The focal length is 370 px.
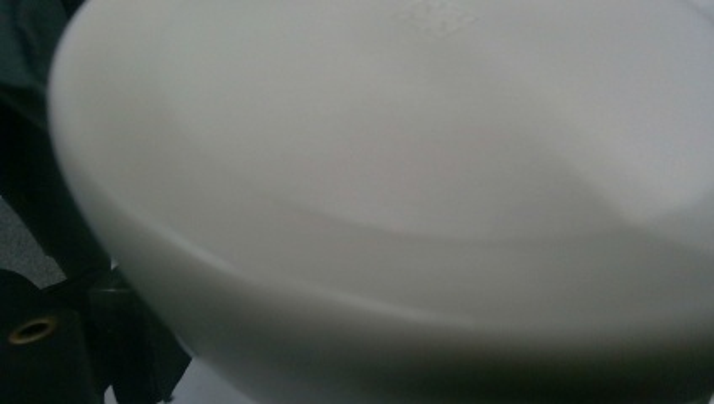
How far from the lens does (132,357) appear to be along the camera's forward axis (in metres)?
0.059

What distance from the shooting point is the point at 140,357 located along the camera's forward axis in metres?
0.059
